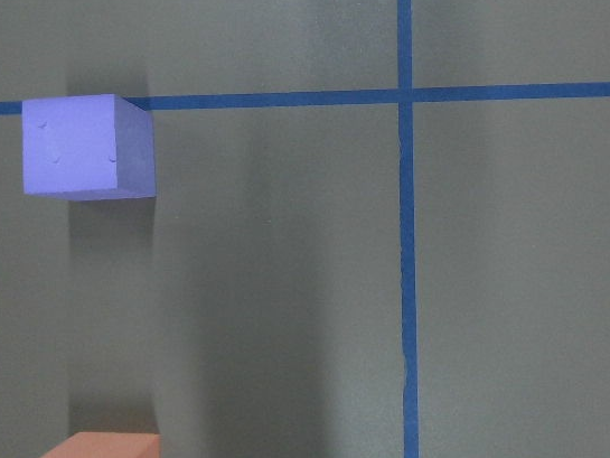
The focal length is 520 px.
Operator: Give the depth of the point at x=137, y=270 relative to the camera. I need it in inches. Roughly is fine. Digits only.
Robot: 15
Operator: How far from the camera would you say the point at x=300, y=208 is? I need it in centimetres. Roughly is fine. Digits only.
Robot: 37
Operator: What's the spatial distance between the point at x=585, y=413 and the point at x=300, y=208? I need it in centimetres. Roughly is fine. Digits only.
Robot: 24
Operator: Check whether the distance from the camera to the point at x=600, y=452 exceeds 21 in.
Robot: Nope
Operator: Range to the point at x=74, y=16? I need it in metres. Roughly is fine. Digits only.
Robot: 0.39
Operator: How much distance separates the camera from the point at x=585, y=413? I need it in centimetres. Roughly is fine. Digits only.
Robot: 35
